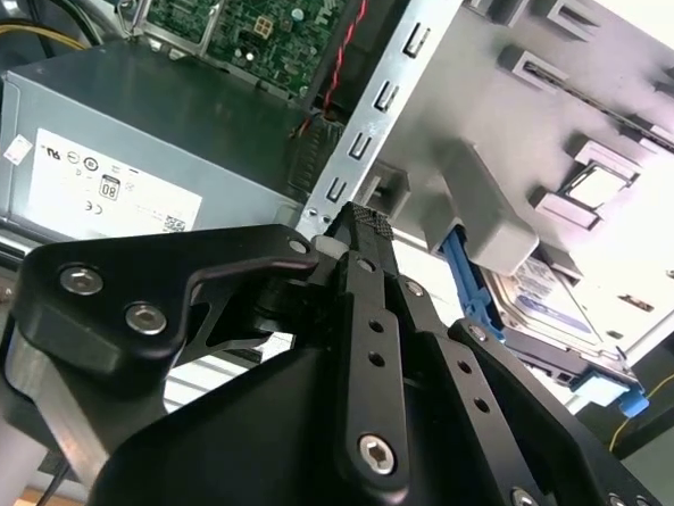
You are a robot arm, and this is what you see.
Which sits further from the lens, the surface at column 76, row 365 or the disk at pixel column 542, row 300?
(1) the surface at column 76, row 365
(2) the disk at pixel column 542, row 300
2
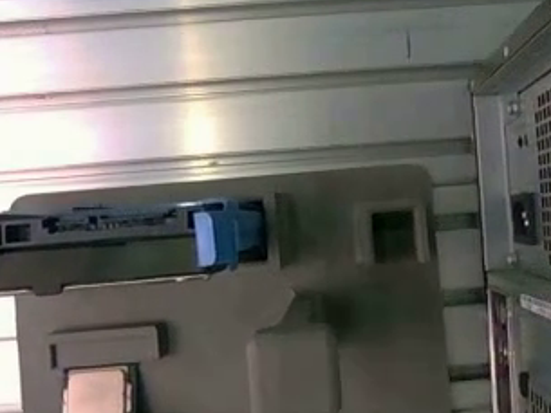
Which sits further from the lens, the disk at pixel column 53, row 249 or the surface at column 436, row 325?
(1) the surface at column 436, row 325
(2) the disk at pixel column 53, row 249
1
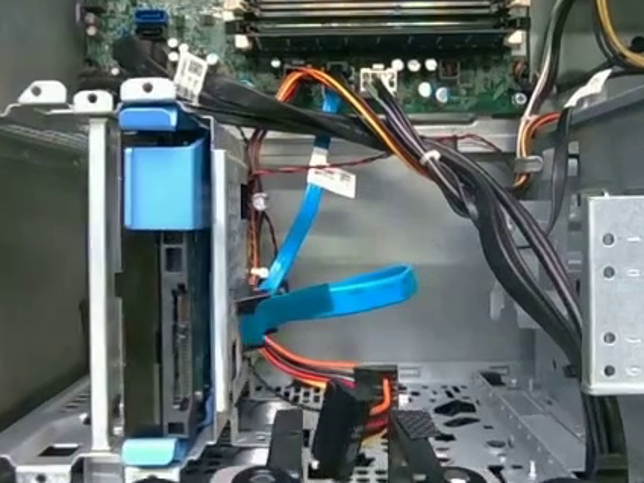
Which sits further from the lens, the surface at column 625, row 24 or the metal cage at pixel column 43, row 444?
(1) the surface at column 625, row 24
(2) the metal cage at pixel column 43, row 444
1
